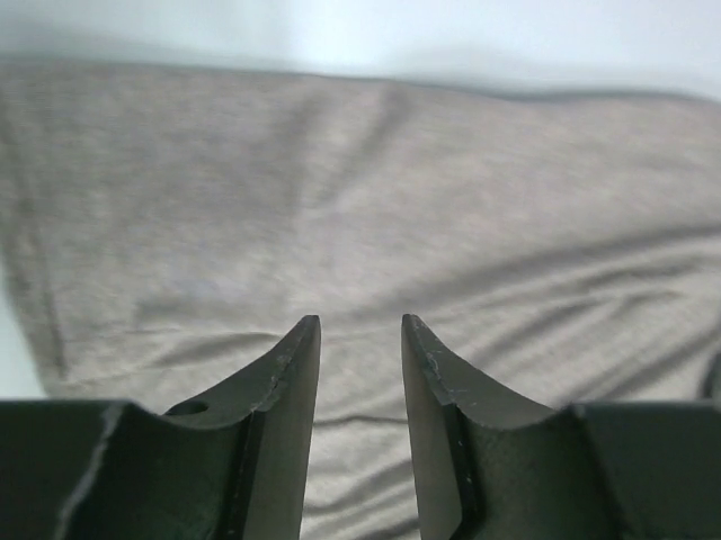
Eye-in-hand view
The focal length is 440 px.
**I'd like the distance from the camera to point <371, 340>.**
255 millimeters.

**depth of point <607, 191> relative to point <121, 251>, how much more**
72 millimeters.

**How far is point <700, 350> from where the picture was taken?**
378 millimeters.

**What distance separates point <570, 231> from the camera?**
267 millimeters.

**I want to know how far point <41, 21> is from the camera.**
162 millimeters.

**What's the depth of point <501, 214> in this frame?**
248 millimeters.

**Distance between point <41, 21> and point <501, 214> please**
225 millimeters.

